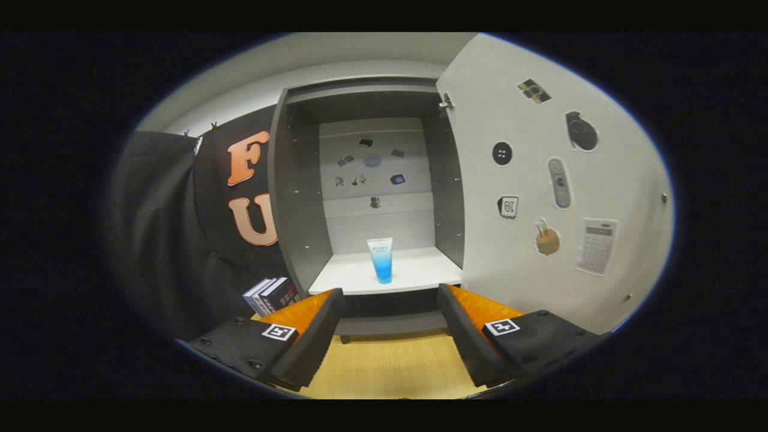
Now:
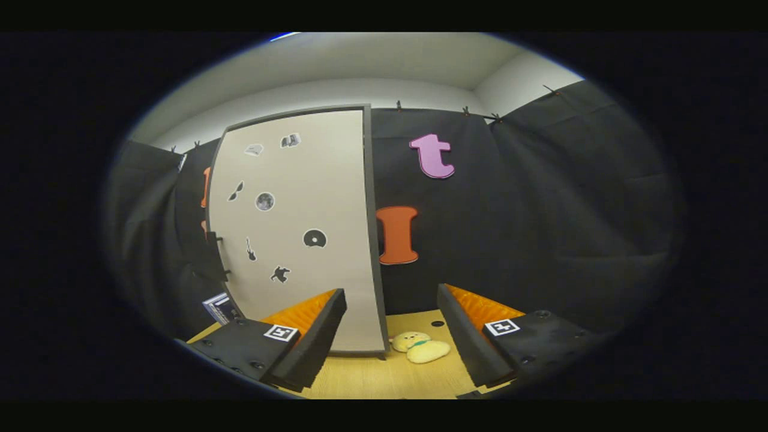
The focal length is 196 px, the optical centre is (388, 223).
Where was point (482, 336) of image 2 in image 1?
on the gripper
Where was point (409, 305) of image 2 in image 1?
hidden
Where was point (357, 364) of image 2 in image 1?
[441, 343]
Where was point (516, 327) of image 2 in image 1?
on the gripper
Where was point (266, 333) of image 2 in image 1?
on the gripper
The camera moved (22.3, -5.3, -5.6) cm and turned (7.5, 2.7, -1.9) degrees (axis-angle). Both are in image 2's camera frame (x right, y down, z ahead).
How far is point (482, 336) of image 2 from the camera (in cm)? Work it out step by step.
Match in image 1: it moves with the camera, so can't triangulate
Depth ~ 7.4 cm
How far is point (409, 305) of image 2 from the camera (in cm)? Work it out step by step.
Match in image 1: hidden, so can't triangulate
Depth ~ 91.3 cm
